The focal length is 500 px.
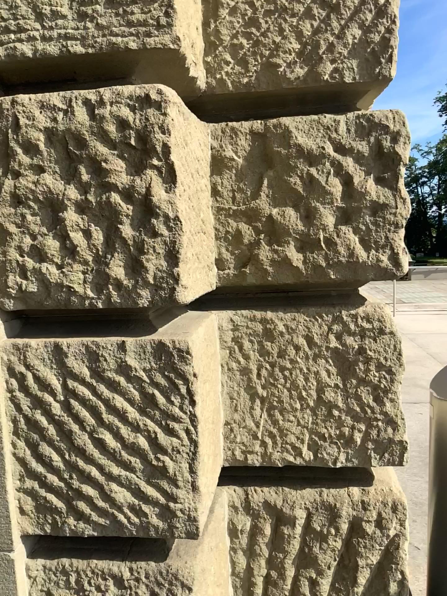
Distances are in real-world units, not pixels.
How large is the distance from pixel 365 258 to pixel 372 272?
4cm

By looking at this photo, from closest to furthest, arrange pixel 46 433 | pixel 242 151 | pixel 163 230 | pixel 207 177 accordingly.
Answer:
1. pixel 163 230
2. pixel 46 433
3. pixel 207 177
4. pixel 242 151

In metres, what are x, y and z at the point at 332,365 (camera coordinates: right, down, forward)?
(0.30, 0.20, 1.36)

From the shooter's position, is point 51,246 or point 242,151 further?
point 242,151

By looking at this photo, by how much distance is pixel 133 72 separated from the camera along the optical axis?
1.06 m

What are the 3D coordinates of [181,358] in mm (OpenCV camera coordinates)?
(-85, 139, 1029)

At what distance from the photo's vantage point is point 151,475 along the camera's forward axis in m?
1.06

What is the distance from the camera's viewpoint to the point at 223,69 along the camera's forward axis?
129cm

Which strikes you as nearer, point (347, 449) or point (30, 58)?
point (30, 58)

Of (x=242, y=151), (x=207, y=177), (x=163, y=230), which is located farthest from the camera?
(x=242, y=151)

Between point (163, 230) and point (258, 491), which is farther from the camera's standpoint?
point (258, 491)

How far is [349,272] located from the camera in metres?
1.32

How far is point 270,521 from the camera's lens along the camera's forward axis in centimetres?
141

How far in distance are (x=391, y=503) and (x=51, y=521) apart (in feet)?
2.98

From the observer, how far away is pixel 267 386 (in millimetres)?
1386

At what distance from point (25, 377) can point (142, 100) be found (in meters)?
0.63

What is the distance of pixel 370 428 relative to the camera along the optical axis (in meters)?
1.36

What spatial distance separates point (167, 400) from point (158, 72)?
704mm

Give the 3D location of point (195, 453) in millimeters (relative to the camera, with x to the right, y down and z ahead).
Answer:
(-58, 350, 1073)

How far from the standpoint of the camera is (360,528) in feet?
4.51

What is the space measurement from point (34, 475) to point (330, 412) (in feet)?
2.51

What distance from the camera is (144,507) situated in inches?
42.0

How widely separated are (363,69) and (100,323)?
0.90 m
